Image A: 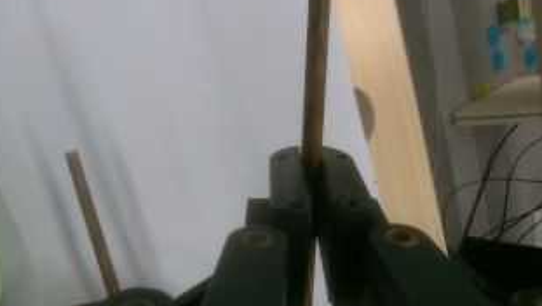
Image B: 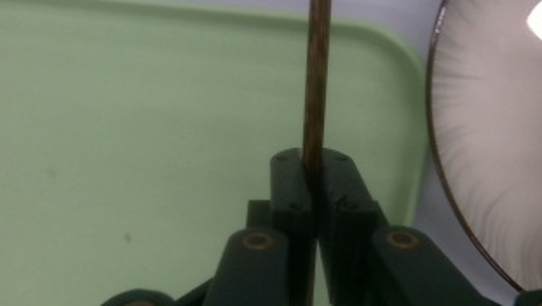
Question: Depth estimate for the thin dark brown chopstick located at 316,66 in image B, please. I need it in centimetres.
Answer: 9.4 cm

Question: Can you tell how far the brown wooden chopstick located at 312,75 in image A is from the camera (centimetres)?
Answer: 9.5 cm

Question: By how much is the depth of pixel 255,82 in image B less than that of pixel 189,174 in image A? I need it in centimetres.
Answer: 4.4 cm

